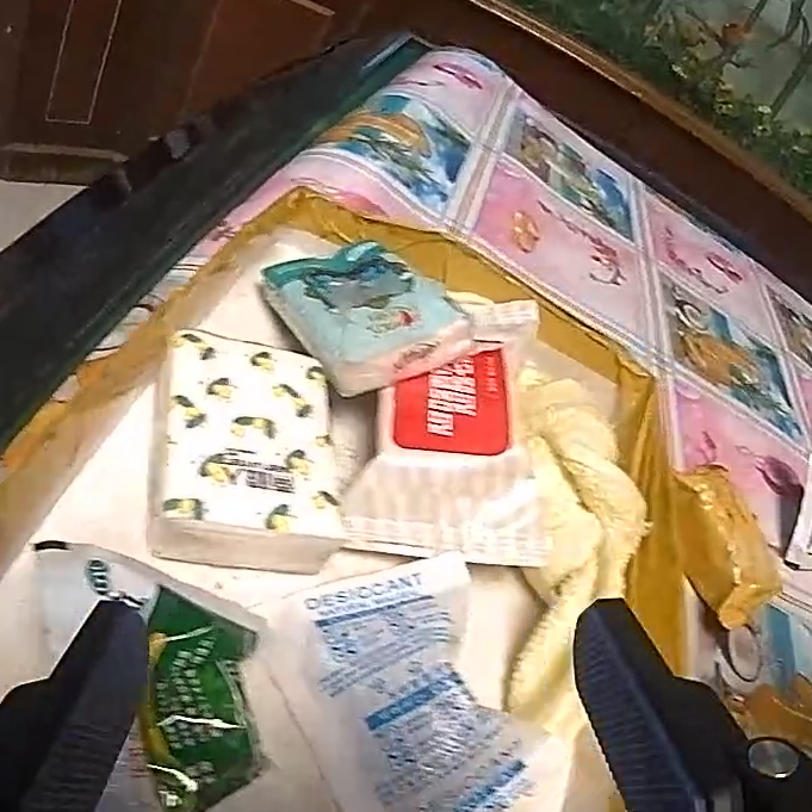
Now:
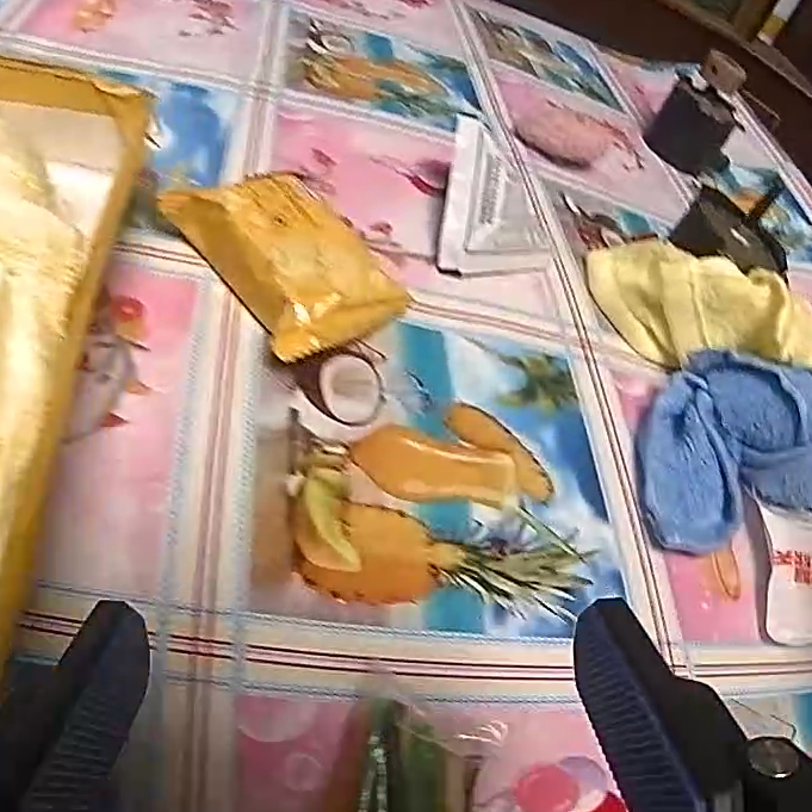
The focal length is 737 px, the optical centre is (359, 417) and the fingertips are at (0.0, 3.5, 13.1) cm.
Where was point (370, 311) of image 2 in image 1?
[765, 596]
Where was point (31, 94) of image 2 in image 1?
[560, 341]
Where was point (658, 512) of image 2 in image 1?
out of view
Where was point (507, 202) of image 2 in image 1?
out of view
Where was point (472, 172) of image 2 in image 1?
out of view
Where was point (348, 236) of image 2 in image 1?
[756, 532]
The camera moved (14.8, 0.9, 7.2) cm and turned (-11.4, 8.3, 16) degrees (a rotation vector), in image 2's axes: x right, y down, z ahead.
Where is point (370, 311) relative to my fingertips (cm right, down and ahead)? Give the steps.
Match in image 1: (765, 596)
Lens distortion: too large to triangulate
Estimated depth: about 25.5 cm
Right of the camera = (x - centre x) * depth / focal length = (370 - 359) * 25.5 / 737 = 0.4 cm
Down from the camera = (y - centre y) * depth / focal length = (311 - 417) * 25.5 / 737 = -3.7 cm
Offset = (right, down, depth) - fingertips = (0.4, -3.7, 25.5) - (0.0, 3.5, 13.1) = (0.4, -7.2, 12.4) cm
Between the fingers? no
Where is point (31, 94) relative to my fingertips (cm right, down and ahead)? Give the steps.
Match in image 1: (560, 341)
Lens distortion: too large to triangulate
Estimated depth: about 24.2 cm
Right of the camera: about -12.5 cm
Down from the camera: about -12.3 cm
Offset = (right, down, depth) - fingertips = (-12.5, -12.3, 24.2) - (0.0, 3.5, 13.1) = (-12.5, -15.8, 11.1) cm
Between the fingers? no
